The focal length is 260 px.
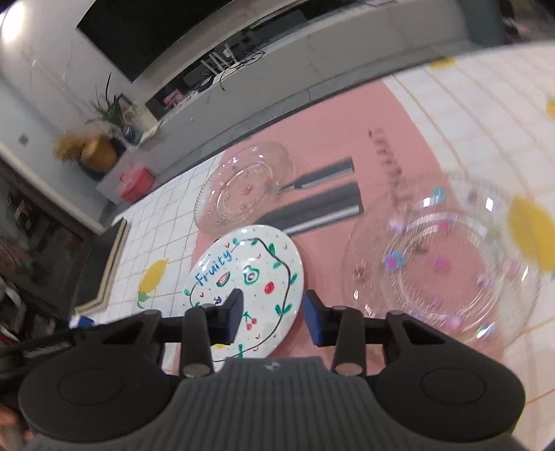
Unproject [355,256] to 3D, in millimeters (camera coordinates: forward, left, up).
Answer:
(195, -64, -18)

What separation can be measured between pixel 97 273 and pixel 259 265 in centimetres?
39.3

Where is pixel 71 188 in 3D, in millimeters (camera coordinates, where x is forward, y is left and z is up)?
(1885, 1902, 422)

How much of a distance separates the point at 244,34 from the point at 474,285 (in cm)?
168.4

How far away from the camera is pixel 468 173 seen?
0.171 meters

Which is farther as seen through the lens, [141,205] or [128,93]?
[128,93]

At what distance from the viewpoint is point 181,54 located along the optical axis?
4.367 feet

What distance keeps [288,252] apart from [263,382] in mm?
170

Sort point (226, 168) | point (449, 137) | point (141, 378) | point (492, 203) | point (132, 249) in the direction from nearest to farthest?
point (141, 378) < point (492, 203) < point (449, 137) < point (226, 168) < point (132, 249)

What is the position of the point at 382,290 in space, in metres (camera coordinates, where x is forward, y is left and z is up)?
(0.169, -0.077, -0.040)

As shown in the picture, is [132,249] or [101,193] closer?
[132,249]

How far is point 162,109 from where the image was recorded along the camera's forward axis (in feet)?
5.472

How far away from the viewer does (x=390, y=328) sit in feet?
0.255

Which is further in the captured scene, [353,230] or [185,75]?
[185,75]

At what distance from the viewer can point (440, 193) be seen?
178 millimetres

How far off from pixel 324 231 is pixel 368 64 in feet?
4.554

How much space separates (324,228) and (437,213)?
3.90 inches

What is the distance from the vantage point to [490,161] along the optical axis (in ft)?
0.529

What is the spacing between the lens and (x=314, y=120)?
1.093 ft

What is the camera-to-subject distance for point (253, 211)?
0.963ft

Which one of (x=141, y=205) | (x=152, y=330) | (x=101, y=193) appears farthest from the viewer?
(x=101, y=193)

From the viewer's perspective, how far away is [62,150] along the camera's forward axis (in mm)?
1617

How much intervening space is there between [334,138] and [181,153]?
1.646 meters
